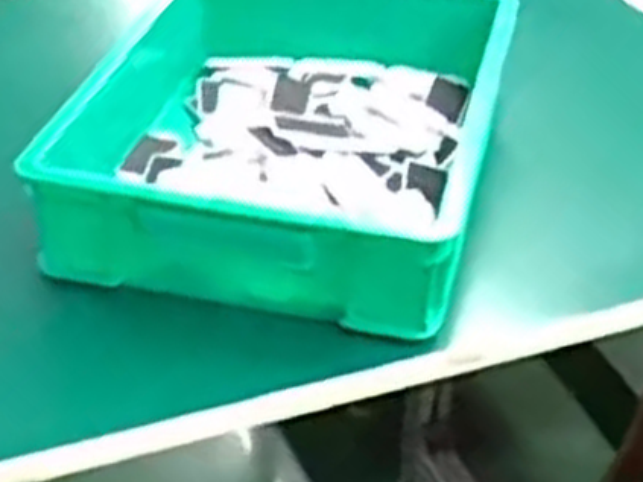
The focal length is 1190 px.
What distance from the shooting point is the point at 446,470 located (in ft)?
4.660

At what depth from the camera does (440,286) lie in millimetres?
668

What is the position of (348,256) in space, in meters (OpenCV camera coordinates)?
(0.015, 0.009, 0.669)

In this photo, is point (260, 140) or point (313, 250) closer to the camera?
point (313, 250)

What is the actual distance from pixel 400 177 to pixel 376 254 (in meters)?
0.137

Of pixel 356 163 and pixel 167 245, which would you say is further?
pixel 356 163

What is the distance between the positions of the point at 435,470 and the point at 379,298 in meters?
0.796

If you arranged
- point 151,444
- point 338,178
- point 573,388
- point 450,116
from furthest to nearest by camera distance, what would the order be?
1. point 573,388
2. point 450,116
3. point 338,178
4. point 151,444

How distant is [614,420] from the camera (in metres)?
1.639

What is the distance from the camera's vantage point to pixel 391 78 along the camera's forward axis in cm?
90.0

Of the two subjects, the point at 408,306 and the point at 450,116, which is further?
the point at 450,116

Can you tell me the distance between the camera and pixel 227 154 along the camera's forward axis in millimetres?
791

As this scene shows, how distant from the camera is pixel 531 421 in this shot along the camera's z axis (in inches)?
62.93

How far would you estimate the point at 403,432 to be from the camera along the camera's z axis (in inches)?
57.60

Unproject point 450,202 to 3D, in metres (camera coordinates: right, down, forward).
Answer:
(0.074, -0.022, 0.698)

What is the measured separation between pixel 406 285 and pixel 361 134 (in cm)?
19.0

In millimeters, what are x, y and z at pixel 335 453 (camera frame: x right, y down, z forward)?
(17, 264, 1480)

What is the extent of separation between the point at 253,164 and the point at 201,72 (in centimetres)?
17.2

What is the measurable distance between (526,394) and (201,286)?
967 mm

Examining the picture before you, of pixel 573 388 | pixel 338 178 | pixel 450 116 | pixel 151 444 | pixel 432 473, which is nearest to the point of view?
pixel 151 444

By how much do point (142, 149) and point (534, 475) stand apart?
3.127ft

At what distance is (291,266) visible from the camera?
26.49 inches

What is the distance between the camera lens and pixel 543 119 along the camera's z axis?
41.95 inches
